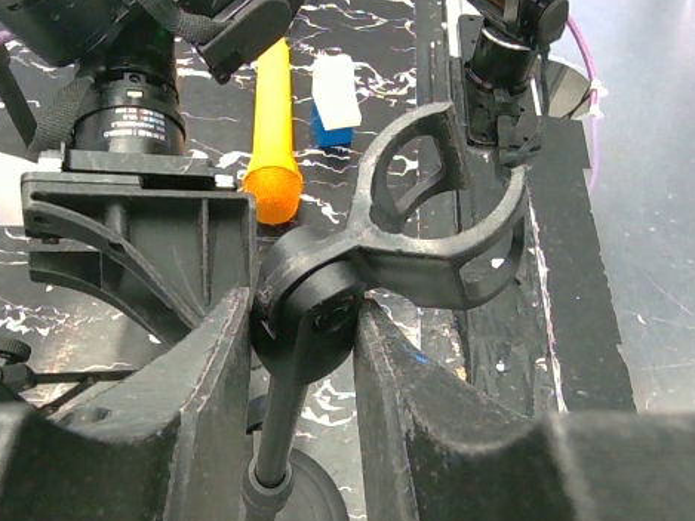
What depth does the camera see the spot at pixel column 506, row 102 at?
(a) 58 cm
(b) 35 cm
(c) 20 cm
Answer: (a) 58 cm
So is the spot at pixel column 362, row 293 further from the camera than 9.9 cm, would you say?
(a) No
(b) Yes
Answer: (b) Yes
Work out how far the spot at pixel column 101, row 113 is from the spot at pixel column 371, row 361.
(a) 40 cm
(b) 14 cm
(c) 8 cm
(d) 24 cm
Answer: (d) 24 cm
Which sits closer to the camera, the spot at pixel column 101, row 113 or the spot at pixel column 371, row 361, in this frame?
(a) the spot at pixel column 101, row 113
(b) the spot at pixel column 371, row 361
Answer: (b) the spot at pixel column 371, row 361
How far does the camera sit from the spot at pixel column 654, row 197?
(a) 27 cm
(b) 55 cm
Answer: (b) 55 cm
How far does the camera sit from the spot at pixel column 206, row 130?
(a) 54 cm
(b) 143 cm
(c) 33 cm
(d) 88 cm
Answer: (a) 54 cm
At what distance from the camera does the spot at pixel column 30, row 83 appear?
(a) 55 cm
(b) 28 cm
Answer: (a) 55 cm
how far is the spot at pixel column 30, row 83 from the spot at pixel column 206, row 130 in real life
(a) 10 cm
(b) 19 cm
Answer: (b) 19 cm
